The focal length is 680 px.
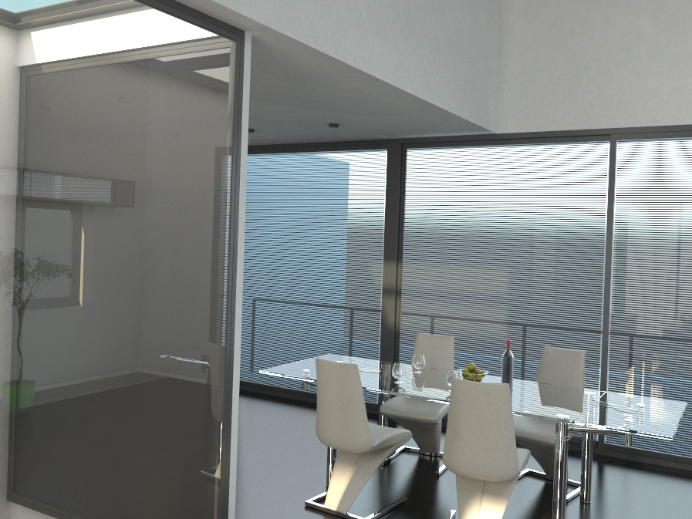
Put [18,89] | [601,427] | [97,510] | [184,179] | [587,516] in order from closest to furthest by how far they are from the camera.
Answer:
[18,89] → [97,510] → [184,179] → [601,427] → [587,516]

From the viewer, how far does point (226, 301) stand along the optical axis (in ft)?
10.8

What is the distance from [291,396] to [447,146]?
306 centimetres

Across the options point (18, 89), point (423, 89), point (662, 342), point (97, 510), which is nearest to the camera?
point (18, 89)

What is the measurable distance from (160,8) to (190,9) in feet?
0.58

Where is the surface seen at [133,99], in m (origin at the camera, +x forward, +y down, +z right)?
(2.76, -0.65, -0.86)

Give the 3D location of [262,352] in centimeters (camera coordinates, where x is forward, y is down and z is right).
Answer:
(748, 101, -91)

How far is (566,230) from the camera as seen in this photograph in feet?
19.0

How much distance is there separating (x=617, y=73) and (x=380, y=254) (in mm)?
2657

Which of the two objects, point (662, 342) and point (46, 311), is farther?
point (662, 342)

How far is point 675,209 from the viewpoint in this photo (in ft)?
17.6

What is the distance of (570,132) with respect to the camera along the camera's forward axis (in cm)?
576

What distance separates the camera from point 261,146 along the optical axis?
7.45 m

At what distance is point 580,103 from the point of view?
5.71 meters

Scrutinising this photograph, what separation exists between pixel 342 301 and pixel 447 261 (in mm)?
1220

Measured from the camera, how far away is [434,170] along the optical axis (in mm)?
6403

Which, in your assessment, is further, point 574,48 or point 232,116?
point 574,48

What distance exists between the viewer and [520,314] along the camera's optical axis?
6.02m

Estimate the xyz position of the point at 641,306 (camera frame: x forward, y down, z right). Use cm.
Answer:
(549, 38, 238)

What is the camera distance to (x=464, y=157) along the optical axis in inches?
246

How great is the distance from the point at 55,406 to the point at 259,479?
2.57 m

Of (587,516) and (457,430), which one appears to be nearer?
(457,430)

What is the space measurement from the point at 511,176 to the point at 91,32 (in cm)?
424
